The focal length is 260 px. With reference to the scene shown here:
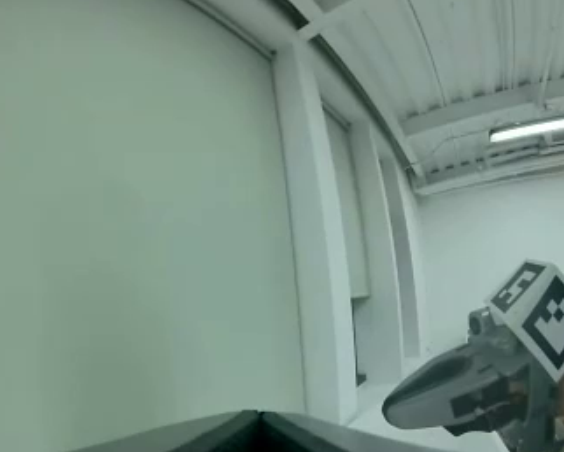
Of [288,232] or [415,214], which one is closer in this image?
[288,232]

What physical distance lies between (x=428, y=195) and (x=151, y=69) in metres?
3.994

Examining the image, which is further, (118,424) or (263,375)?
(263,375)

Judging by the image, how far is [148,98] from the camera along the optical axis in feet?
2.469

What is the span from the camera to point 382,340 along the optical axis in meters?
1.753

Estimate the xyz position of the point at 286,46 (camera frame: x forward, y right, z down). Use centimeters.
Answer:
(143.3, 3.9, -102.5)

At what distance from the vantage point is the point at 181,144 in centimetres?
81.6

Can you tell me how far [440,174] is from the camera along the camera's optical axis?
3743 mm

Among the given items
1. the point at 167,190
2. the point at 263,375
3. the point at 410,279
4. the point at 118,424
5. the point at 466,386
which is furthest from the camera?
the point at 410,279

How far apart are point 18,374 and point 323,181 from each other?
1228mm

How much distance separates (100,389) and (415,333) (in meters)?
2.613

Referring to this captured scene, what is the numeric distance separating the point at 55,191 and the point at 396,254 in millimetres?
2667

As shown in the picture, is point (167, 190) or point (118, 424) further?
point (167, 190)

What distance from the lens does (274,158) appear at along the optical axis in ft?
4.058

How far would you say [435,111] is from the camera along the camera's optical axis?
252.5 cm

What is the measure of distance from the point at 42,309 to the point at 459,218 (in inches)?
171.53

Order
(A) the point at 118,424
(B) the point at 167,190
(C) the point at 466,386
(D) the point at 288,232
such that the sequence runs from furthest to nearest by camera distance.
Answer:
(D) the point at 288,232
(B) the point at 167,190
(A) the point at 118,424
(C) the point at 466,386

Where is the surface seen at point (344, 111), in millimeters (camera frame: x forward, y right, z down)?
(2079, 488, -910)

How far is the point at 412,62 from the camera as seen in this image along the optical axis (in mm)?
1948

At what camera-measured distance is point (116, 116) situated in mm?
651

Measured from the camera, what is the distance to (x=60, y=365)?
379 millimetres

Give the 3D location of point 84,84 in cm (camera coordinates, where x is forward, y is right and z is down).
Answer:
(59.0, -50.8, -40.9)

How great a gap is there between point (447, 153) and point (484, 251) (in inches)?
55.19
